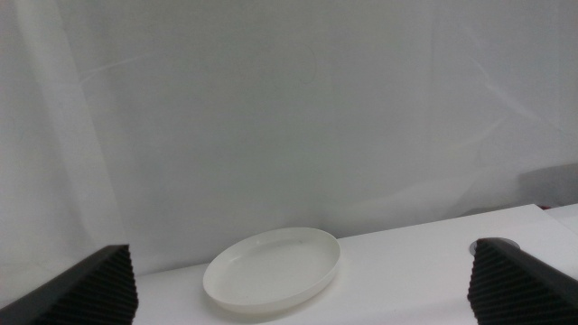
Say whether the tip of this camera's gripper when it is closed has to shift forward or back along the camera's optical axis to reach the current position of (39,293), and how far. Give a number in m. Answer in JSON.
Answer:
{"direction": "back", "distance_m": 0.030}

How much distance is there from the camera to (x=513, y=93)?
0.598 meters

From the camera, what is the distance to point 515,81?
23.37 inches

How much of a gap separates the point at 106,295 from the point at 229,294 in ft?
1.418

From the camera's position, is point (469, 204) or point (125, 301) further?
point (469, 204)

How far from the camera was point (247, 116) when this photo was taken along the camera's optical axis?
57.4 cm

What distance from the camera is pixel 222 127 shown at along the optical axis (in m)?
0.576

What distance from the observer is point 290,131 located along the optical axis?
0.582m

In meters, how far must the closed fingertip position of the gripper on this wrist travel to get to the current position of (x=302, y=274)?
0.421

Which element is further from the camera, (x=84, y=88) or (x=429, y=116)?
(x=429, y=116)

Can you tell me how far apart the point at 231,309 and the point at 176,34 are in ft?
1.168

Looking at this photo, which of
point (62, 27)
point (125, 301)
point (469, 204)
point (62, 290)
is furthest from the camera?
point (469, 204)

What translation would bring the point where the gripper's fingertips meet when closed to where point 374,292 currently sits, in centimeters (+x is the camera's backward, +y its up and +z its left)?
(-34.3, -11.2, -9.6)

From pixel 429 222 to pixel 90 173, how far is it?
510mm

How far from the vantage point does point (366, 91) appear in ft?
1.879

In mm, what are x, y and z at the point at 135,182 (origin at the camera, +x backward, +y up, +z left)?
(-591, -26, 212)

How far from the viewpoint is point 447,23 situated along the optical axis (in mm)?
560

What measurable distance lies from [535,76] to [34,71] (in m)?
0.695

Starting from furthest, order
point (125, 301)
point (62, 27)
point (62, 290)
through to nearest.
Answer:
point (62, 27) > point (125, 301) > point (62, 290)

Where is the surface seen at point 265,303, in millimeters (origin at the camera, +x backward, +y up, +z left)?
(-453, -154, 19)

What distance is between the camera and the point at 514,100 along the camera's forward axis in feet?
1.971

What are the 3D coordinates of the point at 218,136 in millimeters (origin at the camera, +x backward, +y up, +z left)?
(-580, 40, 92)

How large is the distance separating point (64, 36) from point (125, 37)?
7.6 centimetres

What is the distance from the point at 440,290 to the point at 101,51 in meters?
0.508

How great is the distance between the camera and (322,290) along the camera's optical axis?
483 mm

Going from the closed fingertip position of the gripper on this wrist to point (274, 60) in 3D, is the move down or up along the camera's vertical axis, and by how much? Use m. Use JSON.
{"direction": "up", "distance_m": 0.173}

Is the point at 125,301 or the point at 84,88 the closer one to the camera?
the point at 125,301
